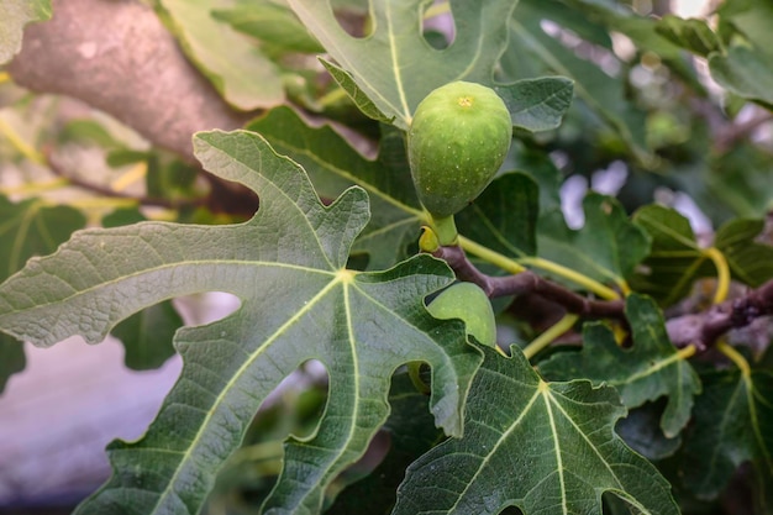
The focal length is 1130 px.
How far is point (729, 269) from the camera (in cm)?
44.7
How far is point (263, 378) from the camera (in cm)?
31.0
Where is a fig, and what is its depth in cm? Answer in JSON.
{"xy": [457, 145], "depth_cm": 30.9}
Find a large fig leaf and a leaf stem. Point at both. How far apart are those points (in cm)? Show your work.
Large fig leaf: at (351, 172), depth ≈ 38.5 cm
Leaf stem: at (572, 277), depth ≈ 40.6 cm
Gap in the image plane ≈ 8.7 cm
Depth gap = 40.6 − 38.5 = 2.1 cm
Straight-line distance = √(gap in the image plane² + depth gap²) = √(8.7² + 2.1²) = 8.9 cm
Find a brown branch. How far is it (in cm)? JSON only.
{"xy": [529, 287], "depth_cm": 36.2}
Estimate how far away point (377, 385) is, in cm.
30.7
